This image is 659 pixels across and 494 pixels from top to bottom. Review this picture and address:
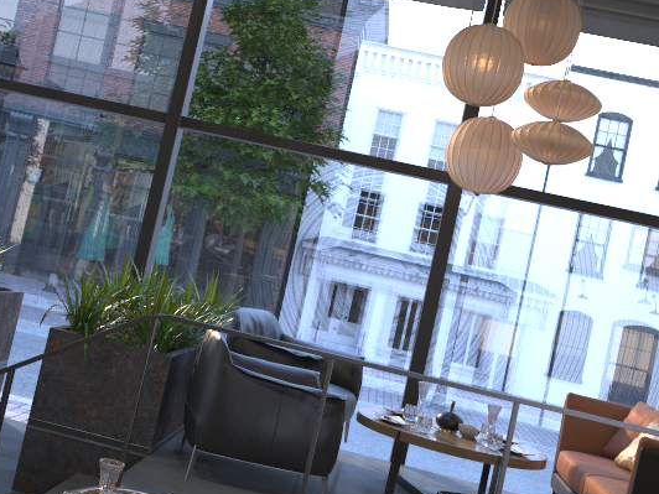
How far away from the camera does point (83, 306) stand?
232 inches

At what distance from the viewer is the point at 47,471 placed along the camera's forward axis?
5.97 meters

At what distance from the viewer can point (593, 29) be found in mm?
7741

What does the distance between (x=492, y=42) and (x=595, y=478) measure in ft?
8.19

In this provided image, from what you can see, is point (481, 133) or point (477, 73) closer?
point (477, 73)

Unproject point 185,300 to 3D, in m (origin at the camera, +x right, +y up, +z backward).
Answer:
(-0.90, -0.33, -6.87)

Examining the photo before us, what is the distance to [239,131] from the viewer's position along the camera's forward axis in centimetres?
786

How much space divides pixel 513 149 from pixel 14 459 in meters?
3.55

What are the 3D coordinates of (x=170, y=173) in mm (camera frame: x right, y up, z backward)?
(-1160, 531, -7929)

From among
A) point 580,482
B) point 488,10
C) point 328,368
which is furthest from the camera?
point 488,10

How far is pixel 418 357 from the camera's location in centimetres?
770

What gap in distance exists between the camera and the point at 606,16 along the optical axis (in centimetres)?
771

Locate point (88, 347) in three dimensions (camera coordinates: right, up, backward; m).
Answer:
(-1.32, -0.55, -5.98)

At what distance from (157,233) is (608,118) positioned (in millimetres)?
18535

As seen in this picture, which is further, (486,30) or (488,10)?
(488,10)

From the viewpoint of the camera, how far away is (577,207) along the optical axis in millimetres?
7731

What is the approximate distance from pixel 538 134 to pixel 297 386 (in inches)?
78.1

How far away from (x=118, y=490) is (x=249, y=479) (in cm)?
189

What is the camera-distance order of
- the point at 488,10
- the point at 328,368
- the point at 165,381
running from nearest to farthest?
the point at 328,368 → the point at 165,381 → the point at 488,10

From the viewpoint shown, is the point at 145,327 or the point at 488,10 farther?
the point at 488,10

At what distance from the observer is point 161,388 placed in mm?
5949

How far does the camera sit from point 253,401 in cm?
560

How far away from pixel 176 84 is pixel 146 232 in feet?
3.57
